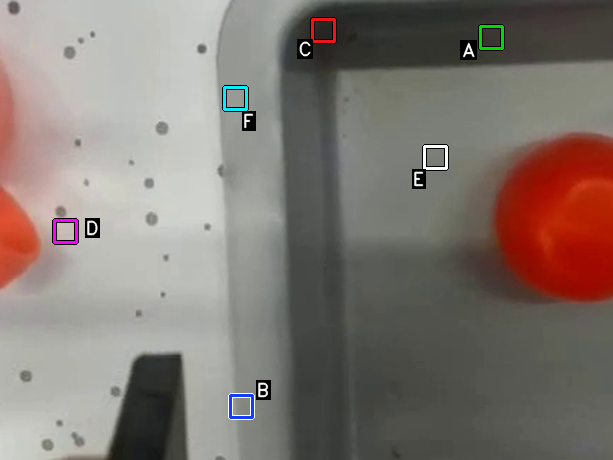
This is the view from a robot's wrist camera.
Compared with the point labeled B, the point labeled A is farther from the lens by 41 mm.
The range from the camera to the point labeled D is 259 mm.
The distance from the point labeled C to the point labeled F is 37 mm.
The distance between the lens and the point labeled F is 244 mm.
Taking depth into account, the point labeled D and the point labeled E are 108 mm apart.
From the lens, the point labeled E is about 301 mm away.
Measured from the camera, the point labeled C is 267 mm away.
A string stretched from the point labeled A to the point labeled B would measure 126 mm.
